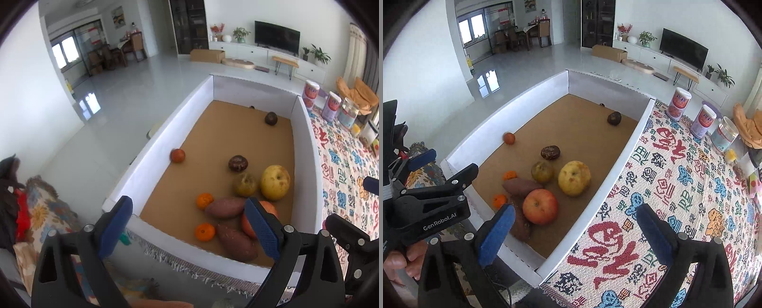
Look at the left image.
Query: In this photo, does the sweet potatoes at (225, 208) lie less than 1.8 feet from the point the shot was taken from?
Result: Yes
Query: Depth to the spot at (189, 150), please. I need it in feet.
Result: Around 1.1 feet.
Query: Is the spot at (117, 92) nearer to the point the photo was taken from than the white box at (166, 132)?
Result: No
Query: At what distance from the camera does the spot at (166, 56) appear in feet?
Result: I'd estimate 10.1 feet.
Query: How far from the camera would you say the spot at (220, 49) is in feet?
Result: Roughly 7.3 feet from the viewpoint.
